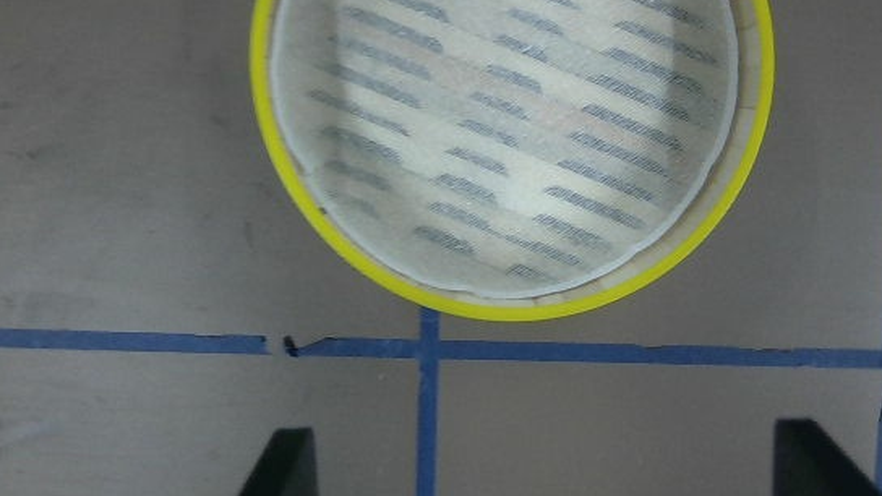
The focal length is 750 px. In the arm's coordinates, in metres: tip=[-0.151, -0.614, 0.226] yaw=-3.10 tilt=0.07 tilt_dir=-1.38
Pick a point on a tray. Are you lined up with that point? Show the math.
Tray: pixel (513, 55)
Where the gripper would land: (515, 274)
Error right in the image ≈ 0.000 m
Error up in the image ≈ 0.103 m
Image right, in the arm's axes = (cos(yaw), sin(yaw)) = (cos(-3.10), sin(-3.10)) = (-0.999, -0.042)
Image up, in the arm's axes = (-sin(yaw), cos(yaw)) = (0.042, -0.999)
Move = error right × image right + error up × image up = 0.000 × (-0.999, -0.042) + 0.103 × (0.042, -0.999) = (0.004, -0.103) m
New position = tip + move = (-0.151, -0.614) + (0.004, -0.103) = (-0.147, -0.717) m
Length of the move = √(0.004² + (-0.103)²) = 0.103 m
Lined up (within 0.02 m)? 0.103 ≥ 0.02, so no
